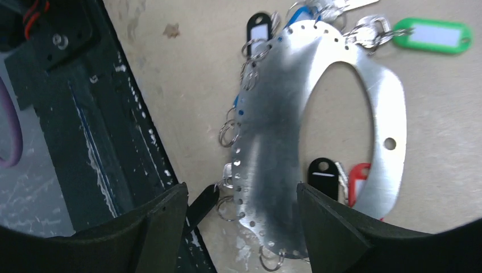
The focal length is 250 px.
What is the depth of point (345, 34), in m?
0.18
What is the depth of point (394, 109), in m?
0.17
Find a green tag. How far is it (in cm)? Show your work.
Position in the image: (440, 36)
Endpoints: (431, 51), (434, 19)
Apparent span = √((434 − 431)² + (51 − 19)²) = 32 px
Physical span ≈ 2.2 cm
Distance from the camera = focal length × physical span / apparent span = 250 × 2.2 / 32 = 17.2 cm
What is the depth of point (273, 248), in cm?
18.3
